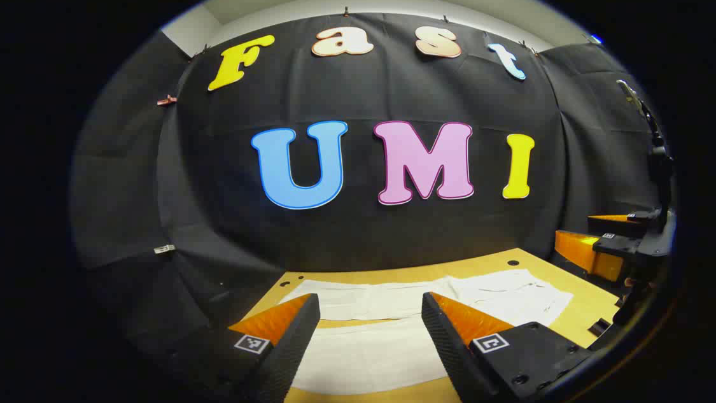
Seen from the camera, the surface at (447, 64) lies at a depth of 594 millimetres.
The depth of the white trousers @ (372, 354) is 351 millimetres.
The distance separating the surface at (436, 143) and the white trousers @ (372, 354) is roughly 723 millimetres.
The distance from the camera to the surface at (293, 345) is 79 millimetres.
